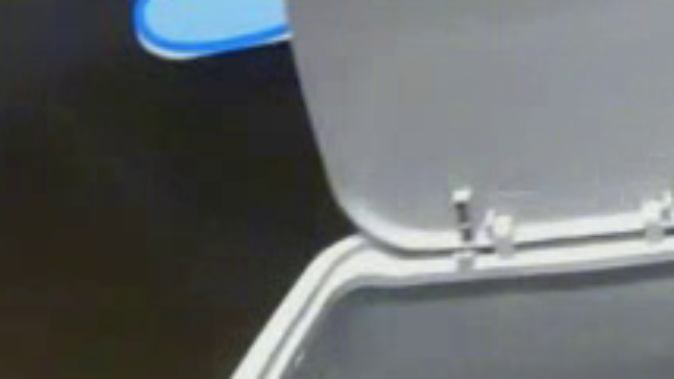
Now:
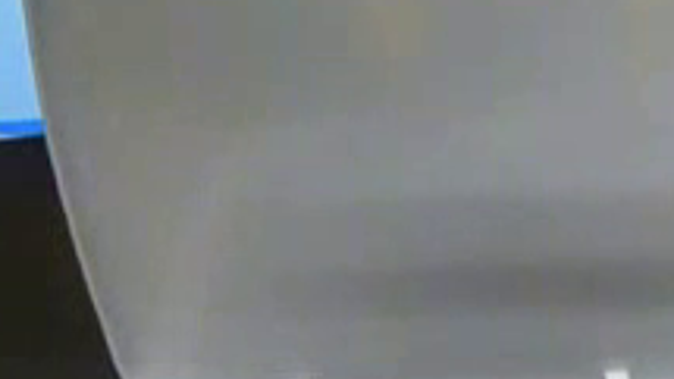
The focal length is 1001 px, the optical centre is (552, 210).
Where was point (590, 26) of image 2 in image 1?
out of view
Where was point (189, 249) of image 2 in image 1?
[387, 91]
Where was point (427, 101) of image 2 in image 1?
out of view
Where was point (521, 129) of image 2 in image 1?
out of view
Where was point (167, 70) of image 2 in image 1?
out of view
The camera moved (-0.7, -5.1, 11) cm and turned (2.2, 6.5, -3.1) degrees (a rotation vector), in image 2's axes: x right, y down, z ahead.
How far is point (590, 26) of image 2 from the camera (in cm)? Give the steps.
In image 1: out of view, so can't triangulate
Depth by eye: about 21.7 cm
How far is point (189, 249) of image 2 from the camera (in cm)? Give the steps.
In image 1: (387, 91)
Lens distortion: too large to triangulate
Depth by eye: about 23.9 cm
